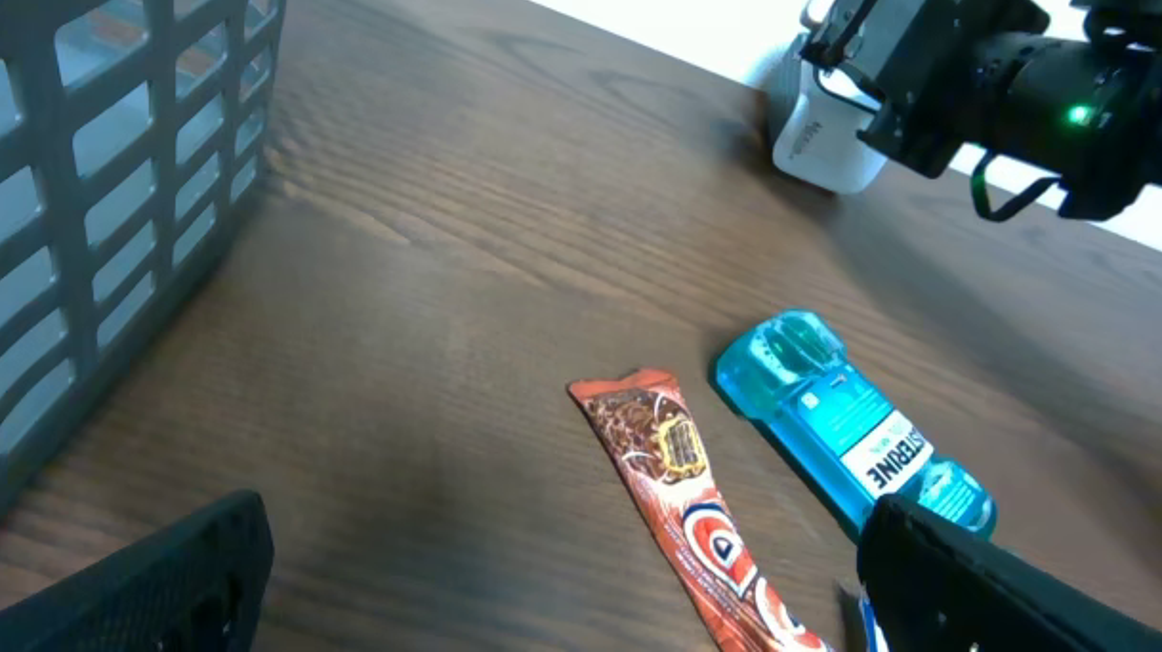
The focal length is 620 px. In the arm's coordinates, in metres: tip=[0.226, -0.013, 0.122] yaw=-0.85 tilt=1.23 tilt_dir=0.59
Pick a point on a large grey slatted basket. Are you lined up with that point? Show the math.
Large grey slatted basket: at (109, 241)
Where the gripper would land if lowered straight down: below the image
Offset right in the image ≈ -0.103 m
Offset up in the image ≈ 0.078 m
Image right, in the arm's axes = (cos(yaw), sin(yaw)) = (cos(-0.85), sin(-0.85)) = (0.660, -0.751)
Image up, in the arm's axes = (-sin(yaw), cos(yaw)) = (0.751, 0.660)
Move = offset right · image right + offset up · image up = -0.103 · (0.660, -0.751) + 0.078 · (0.751, 0.660) = (-0.009, 0.129) m
New position = tip + move = (0.226, -0.013) + (-0.009, 0.129) = (0.217, 0.116) m
Distance to move = √((-0.009)² + 0.129²) = 0.129 m
Lined up (within 0.02 m)? 0.129 ≥ 0.02, so no
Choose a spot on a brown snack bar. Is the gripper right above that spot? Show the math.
Brown snack bar: at (636, 410)
Where the gripper would land if lowered straight down: below the image
Offset right in the image ≈ 0.077 m
Offset up in the image ≈ 0.111 m
Image right, in the arm's axes = (cos(yaw), sin(yaw)) = (cos(-0.85), sin(-0.85)) = (0.660, -0.751)
Image up, in the arm's axes = (-sin(yaw), cos(yaw)) = (0.751, 0.660)
Move = offset right · image right + offset up · image up = 0.077 · (0.660, -0.751) + 0.111 · (0.751, 0.660) = (0.134, 0.015) m
New position = tip + move = (0.226, -0.013) + (0.134, 0.015) = (0.360, 0.002) m
Distance to move = √(0.134² + 0.015²) = 0.135 m
Lined up (within 0.02 m)? 0.135 ≥ 0.02, so no
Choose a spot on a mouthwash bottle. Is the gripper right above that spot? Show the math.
Mouthwash bottle: at (827, 416)
Where the gripper would land if lowered straight down: below the image
Offset right in the image ≈ 0.168 m
Offset up in the image ≈ 0.120 m
Image right, in the arm's axes = (cos(yaw), sin(yaw)) = (cos(-0.85), sin(-0.85)) = (0.660, -0.751)
Image up, in the arm's axes = (-sin(yaw), cos(yaw)) = (0.751, 0.660)
Move = offset right · image right + offset up · image up = 0.168 · (0.660, -0.751) + 0.120 · (0.751, 0.660) = (0.201, -0.047) m
New position = tip + move = (0.226, -0.013) + (0.201, -0.047) = (0.427, -0.060) m
Distance to move = √(0.201² + (-0.047)²) = 0.206 m
Lined up (within 0.02 m)? 0.206 ≥ 0.02, so no
